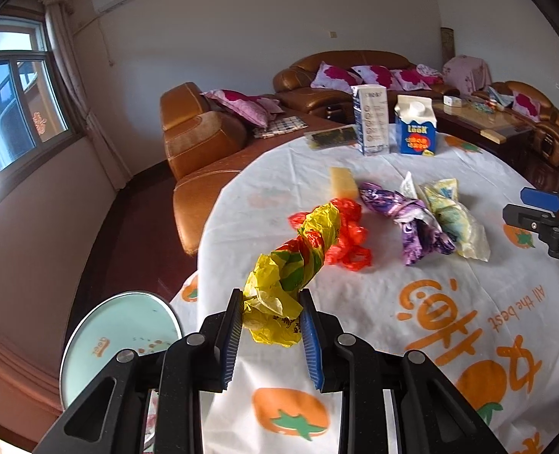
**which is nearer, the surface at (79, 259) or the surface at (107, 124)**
the surface at (79, 259)

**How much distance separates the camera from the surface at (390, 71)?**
7.2 ft

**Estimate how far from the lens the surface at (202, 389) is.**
0.2 ft

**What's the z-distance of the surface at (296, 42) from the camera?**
7.1 ft

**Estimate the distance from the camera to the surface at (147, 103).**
6.5 ft

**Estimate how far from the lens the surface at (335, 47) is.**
7.6 ft

